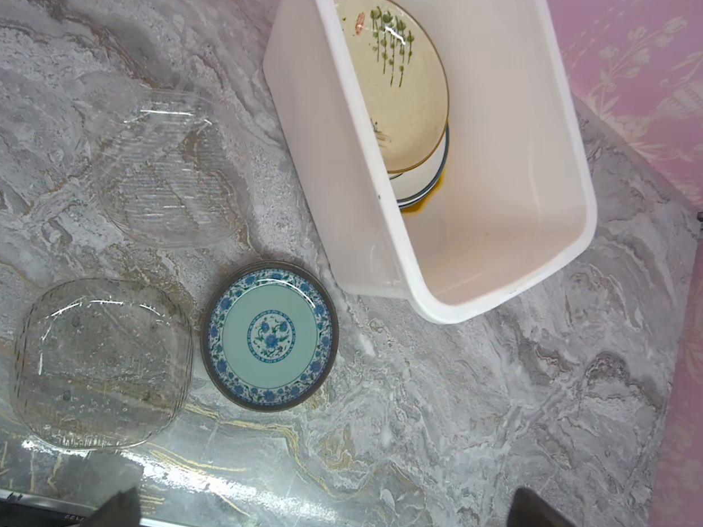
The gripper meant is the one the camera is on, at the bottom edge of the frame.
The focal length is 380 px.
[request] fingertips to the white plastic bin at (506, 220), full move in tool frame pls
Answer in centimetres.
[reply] 21.3 cm right / 3.7 cm down / 35.8 cm forward
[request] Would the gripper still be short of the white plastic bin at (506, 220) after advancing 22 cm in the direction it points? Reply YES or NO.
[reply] YES
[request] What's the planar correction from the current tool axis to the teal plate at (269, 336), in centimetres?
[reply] 5.5 cm left / 13.9 cm down
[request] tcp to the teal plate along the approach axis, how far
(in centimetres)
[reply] about 29.4 cm
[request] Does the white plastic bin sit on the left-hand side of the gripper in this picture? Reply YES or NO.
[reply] NO
